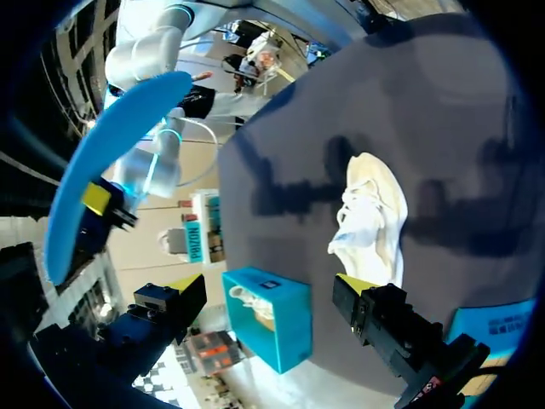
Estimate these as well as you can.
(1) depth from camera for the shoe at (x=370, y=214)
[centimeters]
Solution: Close to 24.0 centimeters.
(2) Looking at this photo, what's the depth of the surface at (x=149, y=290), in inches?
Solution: The camera is 2.6 inches from the surface at (x=149, y=290).
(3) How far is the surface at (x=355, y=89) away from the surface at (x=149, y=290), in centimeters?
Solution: The distance is about 48.6 centimeters.
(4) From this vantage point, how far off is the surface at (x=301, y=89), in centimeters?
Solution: The camera is 46.1 centimeters from the surface at (x=301, y=89).
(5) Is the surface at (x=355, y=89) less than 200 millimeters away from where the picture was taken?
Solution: No
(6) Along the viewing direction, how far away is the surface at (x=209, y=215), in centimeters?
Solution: Approximately 186.1 centimeters.
